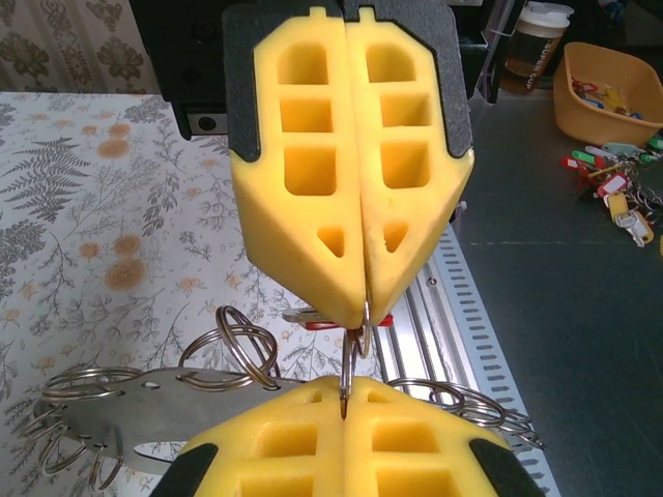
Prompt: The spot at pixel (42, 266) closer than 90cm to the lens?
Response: yes

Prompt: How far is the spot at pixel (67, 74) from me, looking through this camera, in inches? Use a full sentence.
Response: From the lens, the spot at pixel (67, 74) is about 25.8in away.

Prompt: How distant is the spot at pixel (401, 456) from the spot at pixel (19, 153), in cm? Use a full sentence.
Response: The spot at pixel (19, 153) and the spot at pixel (401, 456) sit about 64.5cm from each other.

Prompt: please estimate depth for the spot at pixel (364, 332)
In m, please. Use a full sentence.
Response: In camera coordinates, the spot at pixel (364, 332) has a depth of 0.084m.

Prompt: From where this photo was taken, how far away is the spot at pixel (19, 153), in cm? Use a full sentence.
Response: The spot at pixel (19, 153) appears at a camera distance of 52.2cm.

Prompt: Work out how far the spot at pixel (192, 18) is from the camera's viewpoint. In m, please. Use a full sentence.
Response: The spot at pixel (192, 18) is at a depth of 0.103m.

